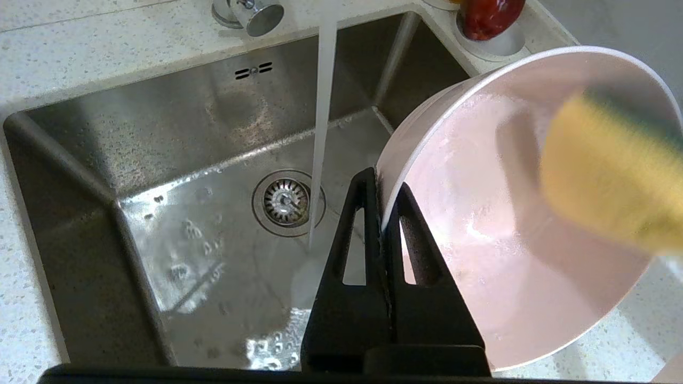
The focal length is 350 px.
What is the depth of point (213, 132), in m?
0.49
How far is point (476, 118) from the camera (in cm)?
16.4
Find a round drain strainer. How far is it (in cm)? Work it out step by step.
Location: (280, 199)
Edge pixels: (280, 235), (282, 170)
Span in the image = √((282 - 280)² + (235 - 170)²) = 65 px
True span ≈ 11.1 cm
Distance = focal length · true span / span in the image = 350 · 11.1 / 65 = 59.8 cm
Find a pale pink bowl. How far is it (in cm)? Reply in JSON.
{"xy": [544, 276], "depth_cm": 16.9}
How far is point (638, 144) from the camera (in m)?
0.14
